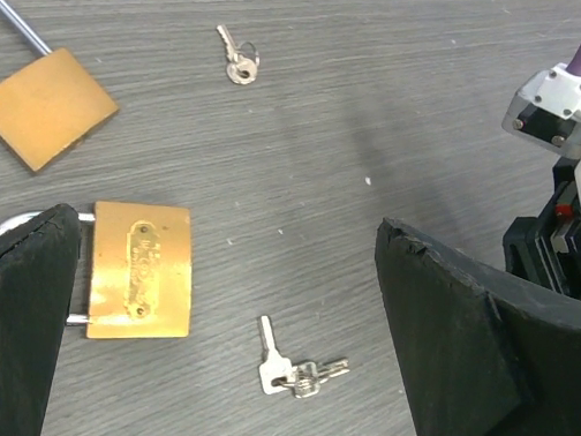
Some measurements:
Determine the left-right offset of the padlock at 50,103 from the fingertips. A rough figure will do. Answer in a sentence.
To be in line with the padlock at 50,103, the fingertips should slide 9 cm to the left.
Determine the left-right offset of the key at 277,366 from the fingertips. A rough figure will do. Answer in a sentence.
To be in line with the key at 277,366, the fingertips should slide 2 cm to the right.
If the gripper moves 6 cm in the direction it points, is it still short of the padlock at 50,103, or not?
yes
